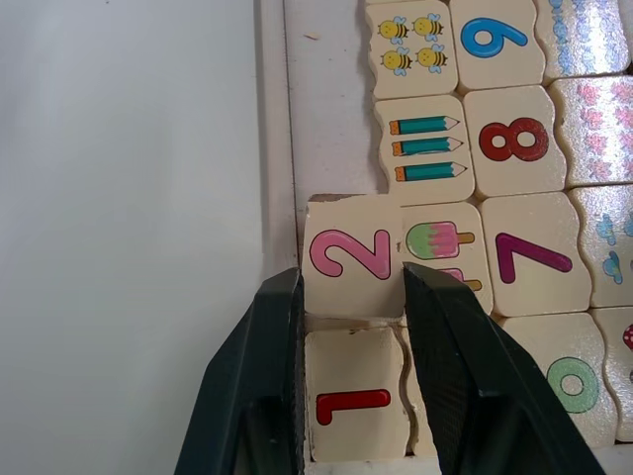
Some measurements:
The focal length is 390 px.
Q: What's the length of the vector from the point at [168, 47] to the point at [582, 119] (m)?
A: 0.141 meters
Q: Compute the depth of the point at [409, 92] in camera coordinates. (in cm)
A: 12.5 centimeters
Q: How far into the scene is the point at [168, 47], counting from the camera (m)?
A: 0.139 meters
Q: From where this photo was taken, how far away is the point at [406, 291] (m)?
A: 0.097 meters
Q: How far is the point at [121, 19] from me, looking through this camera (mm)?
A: 143 millimeters
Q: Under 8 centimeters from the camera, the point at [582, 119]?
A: no
